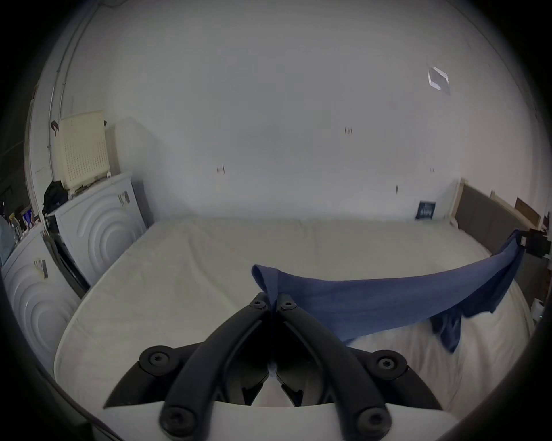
Where along the depth axis is pixel (208, 158), counting from the camera? In millimetres, please.
778
I want to know how far pixel (197, 264) is from the camera. In millimetres, please.
515
the depth at pixel (310, 254)? In millimetres, please.
566
Is pixel (191, 92) less than 300 millimeters away from where the picture was taken? True or false?
False.
How far does pixel (310, 254) sit from pixel (208, 158)? In millimetres, please.
689
Find the distance between pixel (213, 217) and pixel (384, 188). In millimetres, please.
1006
Find the depth of pixel (281, 157). In millimetres, please.
750
